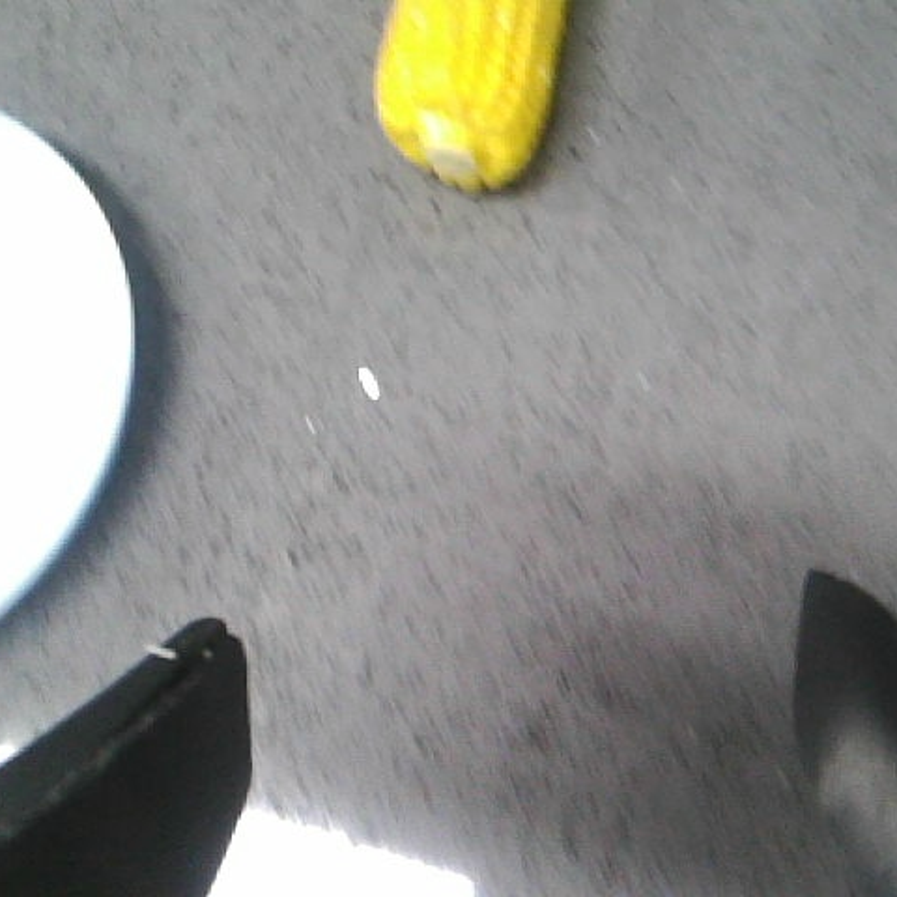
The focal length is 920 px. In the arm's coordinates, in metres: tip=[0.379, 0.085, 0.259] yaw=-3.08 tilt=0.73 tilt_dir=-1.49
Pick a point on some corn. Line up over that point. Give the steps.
Corn: pixel (468, 66)
Where the gripper would land: (543, 734)
Error right in the picture ≈ -0.015 m
Error up in the picture ≈ 0.182 m
Picture right, in the arm's axes = (cos(yaw), sin(yaw)) = (cos(-3.08), sin(-3.08)) = (-0.998, -0.062)
Picture up, in the arm's axes = (-sin(yaw), cos(yaw)) = (0.062, -0.998)
Move = error right × picture right + error up × picture up = -0.015 × (-0.998, -0.062) + 0.182 × (0.062, -0.998) = (0.026, -0.181) m
New position = tip + move = (0.379, 0.085) + (0.026, -0.181) = (0.405, -0.096) m
Length of the move = √(0.026² + (-0.181)²) = 0.183 m
Lined up to begin with (within 0.02 m)? 0.183 ≥ 0.02, so no
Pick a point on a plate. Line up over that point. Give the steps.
Plate: pixel (23, 288)
Where the gripper would land: (543, 734)
Error right in the picture ≈ -0.157 m
Error up in the picture ≈ 0.134 m
Picture right, in the arm's axes = (cos(yaw), sin(yaw)) = (cos(-3.08), sin(-3.08)) = (-0.998, -0.062)
Picture up, in the arm's axes = (-sin(yaw), cos(yaw)) = (0.062, -0.998)
Move = error right × picture right + error up × picture up = -0.157 × (-0.998, -0.062) + 0.134 × (0.062, -0.998) = (0.165, -0.124) m
New position = tip + move = (0.379, 0.085) + (0.165, -0.124) = (0.544, -0.039) m
Length of the move = √(0.165² + (-0.124)²) = 0.206 m
Lined up to begin with (within 0.02 m)? 0.206 ≥ 0.02, so no
